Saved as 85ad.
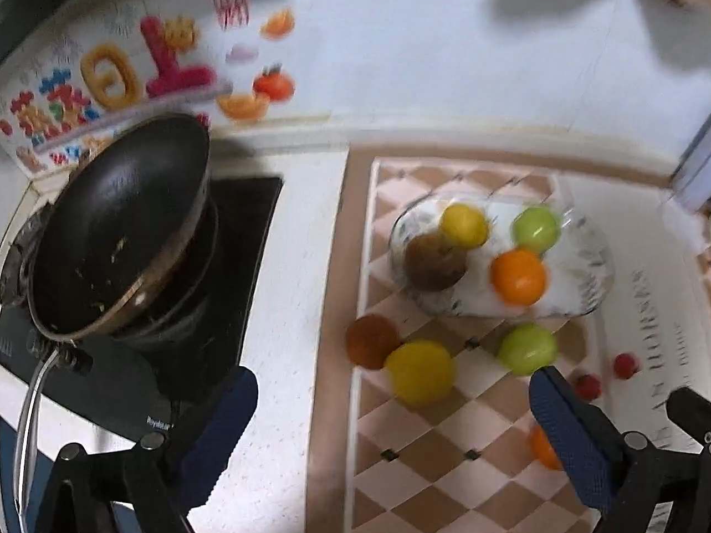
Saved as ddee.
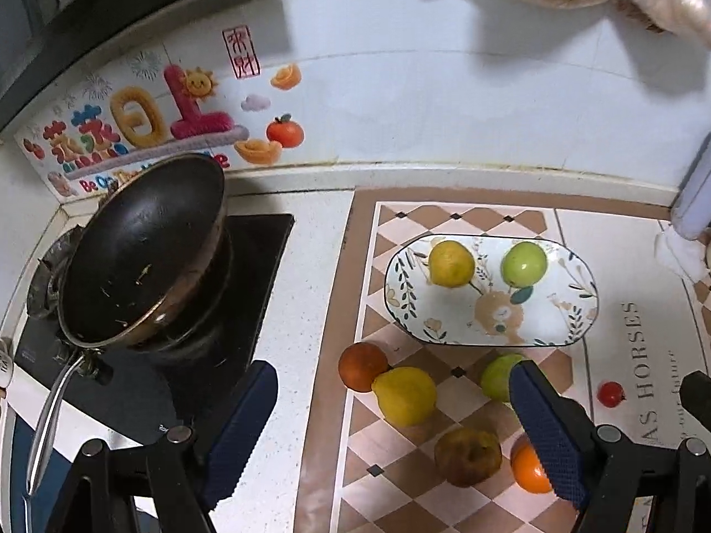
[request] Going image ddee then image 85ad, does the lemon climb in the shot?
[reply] No.
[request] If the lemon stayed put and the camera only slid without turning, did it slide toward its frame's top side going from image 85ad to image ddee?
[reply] No.
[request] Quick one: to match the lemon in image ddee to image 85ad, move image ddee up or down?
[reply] Down.
